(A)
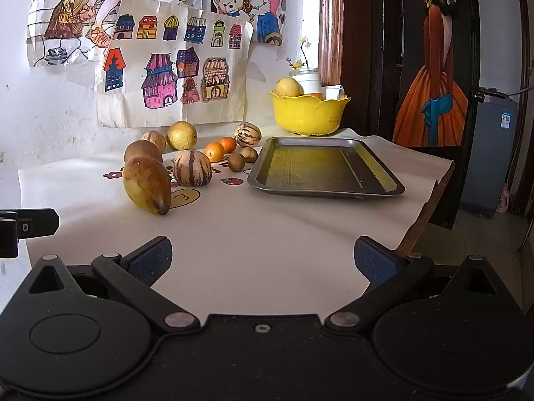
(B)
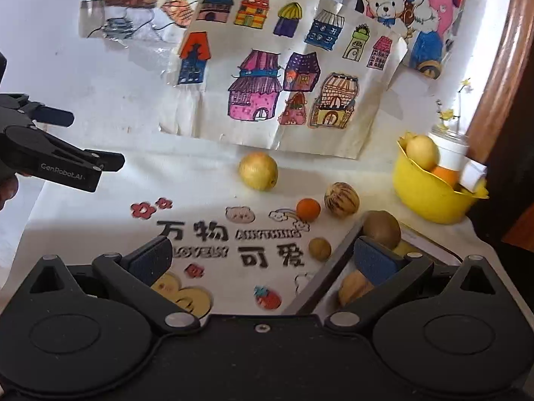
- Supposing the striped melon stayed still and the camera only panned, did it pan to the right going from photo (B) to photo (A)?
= yes
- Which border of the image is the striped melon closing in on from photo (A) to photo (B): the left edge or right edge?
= right edge
